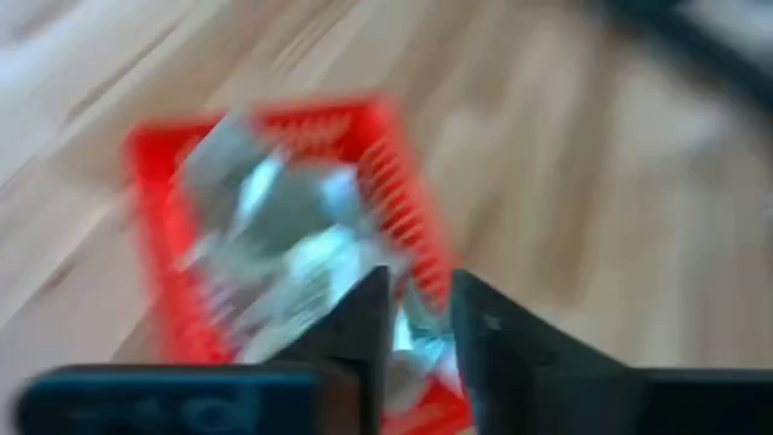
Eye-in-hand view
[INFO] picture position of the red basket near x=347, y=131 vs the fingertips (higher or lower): higher
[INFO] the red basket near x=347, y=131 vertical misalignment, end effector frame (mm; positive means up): +30
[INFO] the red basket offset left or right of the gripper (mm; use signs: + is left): +33
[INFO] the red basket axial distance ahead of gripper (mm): 113
